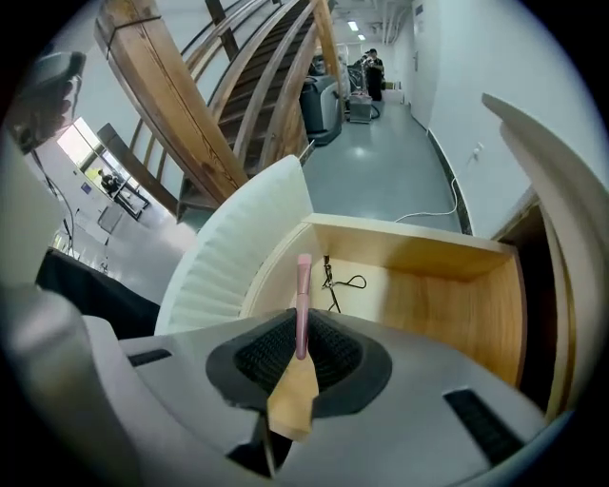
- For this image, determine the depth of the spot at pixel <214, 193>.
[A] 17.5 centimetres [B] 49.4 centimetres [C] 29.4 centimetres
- [B] 49.4 centimetres
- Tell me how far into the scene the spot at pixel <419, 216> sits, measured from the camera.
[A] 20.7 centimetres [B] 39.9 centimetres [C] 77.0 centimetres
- [C] 77.0 centimetres
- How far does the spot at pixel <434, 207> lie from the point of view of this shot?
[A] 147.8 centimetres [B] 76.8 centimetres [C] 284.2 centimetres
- [B] 76.8 centimetres
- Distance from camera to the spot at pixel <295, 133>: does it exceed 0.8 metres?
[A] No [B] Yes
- [B] Yes
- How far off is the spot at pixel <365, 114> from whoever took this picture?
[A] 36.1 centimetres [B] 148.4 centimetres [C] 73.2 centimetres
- [B] 148.4 centimetres
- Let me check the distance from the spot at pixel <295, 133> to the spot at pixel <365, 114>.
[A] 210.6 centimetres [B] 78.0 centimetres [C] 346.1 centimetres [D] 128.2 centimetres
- [D] 128.2 centimetres
